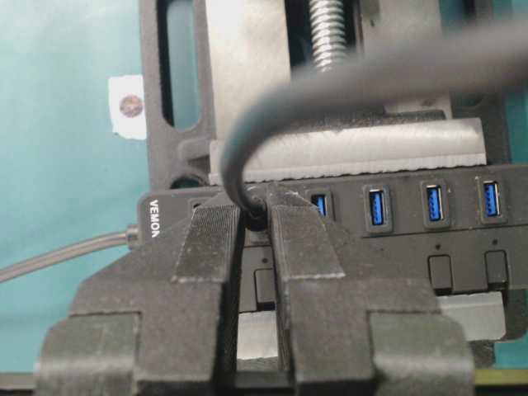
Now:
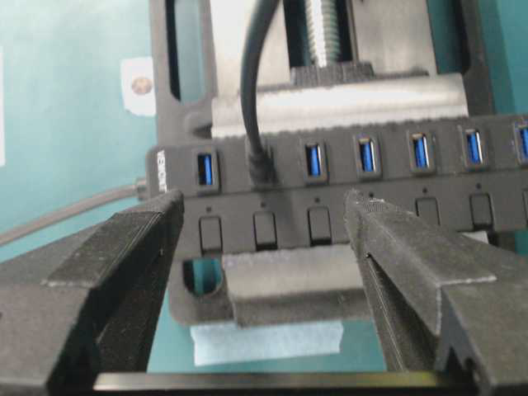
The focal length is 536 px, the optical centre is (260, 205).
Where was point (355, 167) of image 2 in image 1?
[364, 220]
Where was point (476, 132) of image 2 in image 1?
[494, 183]
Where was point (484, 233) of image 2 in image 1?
[499, 293]
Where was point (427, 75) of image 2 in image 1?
[443, 118]
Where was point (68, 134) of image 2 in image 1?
[52, 158]
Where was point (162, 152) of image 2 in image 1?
[155, 201]
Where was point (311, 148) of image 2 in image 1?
[317, 197]
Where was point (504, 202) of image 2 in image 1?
[521, 259]
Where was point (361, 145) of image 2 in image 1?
[371, 195]
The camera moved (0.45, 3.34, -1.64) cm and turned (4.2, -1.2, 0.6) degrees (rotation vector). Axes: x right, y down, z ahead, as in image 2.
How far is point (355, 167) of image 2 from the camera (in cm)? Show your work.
Match in image 1: (364, 220)
Lens distortion: small
Without the rotation = (364, 220) rotated by (-4.2, 1.2, -0.6) degrees = (377, 258)
Disparity in y = 258 - 167 = 91 px
Pixels from centre = 258 - 205 = 53 px
Depth = (focal length * move down - pixels from centre * move ahead) / disparity = (536 * 3.34 - 53 * (-1.64)) / 91 = (1790.24 - (-86.92)) / 91 = 1877.16 / 91 = 20.6 cm
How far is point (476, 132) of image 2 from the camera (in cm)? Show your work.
Match in image 1: (494, 183)
Lens distortion: small
Without the rotation = (494, 183) rotated by (-4.2, 1.2, -0.6) degrees = (507, 220)
Disparity in y = 220 - 132 = 88 px
Pixels from centre = 220 - 205 = 15 px
Depth = (focal length * move down - pixels from centre * move ahead) / disparity = (536 * 3.34 - 15 * (-1.64)) / 88 = (1790.24 - (-24.6)) / 88 = 1814.84 / 88 = 20.6 cm
